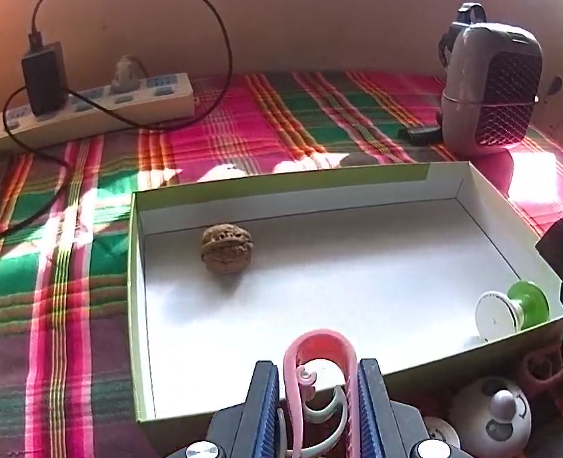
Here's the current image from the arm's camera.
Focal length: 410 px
From where the camera stands, is the pink curved plastic clip located at 321,348 or the brown walnut located at 225,246 closer?
=> the pink curved plastic clip
Estimate depth: the spot at 192,372.
=> 18.5 cm
Now determine: the spot at 195,90 or the shallow white cardboard tray located at 315,281, which is farther from the camera?
=> the spot at 195,90
What is the distance between the camera and the spot at 391,343?
=> 20.4 cm
Can you tell me whether the spot at 531,151 or the spot at 543,370 is closer to the camera?
=> the spot at 543,370
